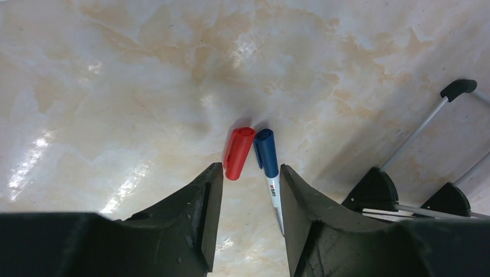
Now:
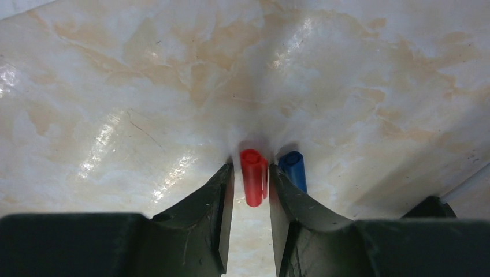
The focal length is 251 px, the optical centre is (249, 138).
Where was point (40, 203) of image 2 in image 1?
[22, 192]
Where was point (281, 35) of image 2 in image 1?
[267, 26]
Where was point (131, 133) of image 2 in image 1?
[133, 110]
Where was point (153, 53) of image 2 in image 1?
[165, 35]
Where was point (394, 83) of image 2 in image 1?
[345, 69]
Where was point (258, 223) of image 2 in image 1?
[238, 202]
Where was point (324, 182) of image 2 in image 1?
[294, 156]
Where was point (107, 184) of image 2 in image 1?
[100, 166]
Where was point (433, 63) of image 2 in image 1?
[370, 54]
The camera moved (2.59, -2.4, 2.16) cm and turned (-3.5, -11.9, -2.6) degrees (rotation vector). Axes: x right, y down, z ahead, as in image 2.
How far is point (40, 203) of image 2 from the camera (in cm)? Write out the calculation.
Same point in image 1: (22, 192)
Lens distortion: small
With the camera's turn undone = (22, 192) rotated by (3.5, 11.9, 2.6) degrees = (103, 162)
Disparity in x = 103 − 40 = 63 px
Pixels from centre = 103 − 249 = -146 px
Depth = (focal length × move right − pixels from centre × move ahead) / disparity = (251 × 2.59 − (-146) × 2.16) / 63 = (650.09 − (-315.36)) / 63 = 965.45 / 63 = 15.3 cm
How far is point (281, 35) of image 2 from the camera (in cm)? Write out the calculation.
Same point in image 1: (267, 26)
Lens distortion: small
With the camera's turn undone = (267, 26) rotated by (3.5, 11.9, 2.6) degrees = (328, 4)
Disparity in x = 328 − 281 = 47 px
Pixels from centre = 328 − 249 = 79 px
Depth = (focal length × move right − pixels from centre × move ahead) / disparity = (251 × 2.59 − 79 × 2.16) / 47 = (650.09 − 170.64) / 47 = 479.45 / 47 = 10.2 cm
